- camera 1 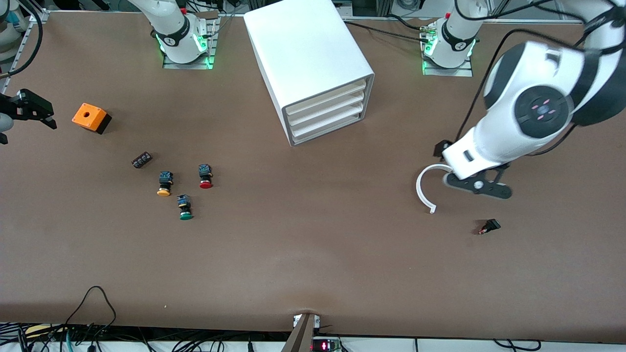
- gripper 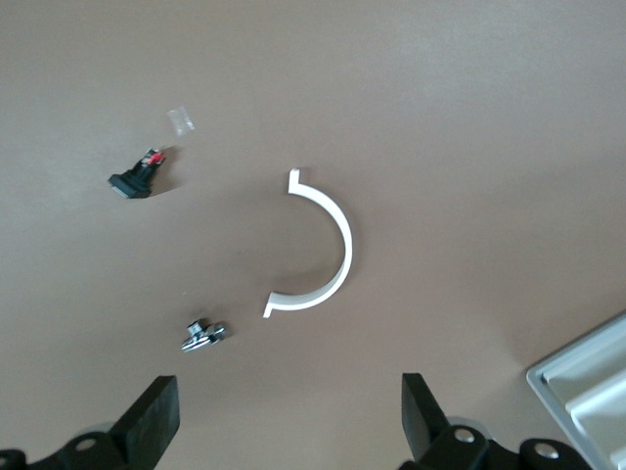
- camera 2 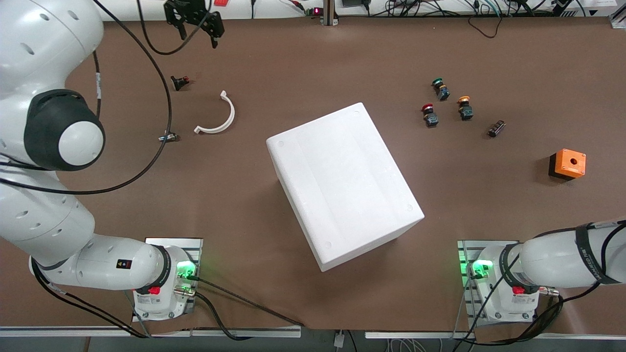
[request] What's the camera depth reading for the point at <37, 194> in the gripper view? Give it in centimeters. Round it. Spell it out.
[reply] forty-nine centimetres
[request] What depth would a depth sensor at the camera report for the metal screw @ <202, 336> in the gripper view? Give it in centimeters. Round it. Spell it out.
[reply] fifty-two centimetres
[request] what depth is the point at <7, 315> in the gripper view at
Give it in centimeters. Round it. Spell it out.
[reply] fifty-five centimetres
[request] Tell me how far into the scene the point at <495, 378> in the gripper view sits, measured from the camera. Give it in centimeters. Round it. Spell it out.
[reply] fifty-two centimetres
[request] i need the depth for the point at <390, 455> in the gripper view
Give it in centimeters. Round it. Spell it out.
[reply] fifty-seven centimetres
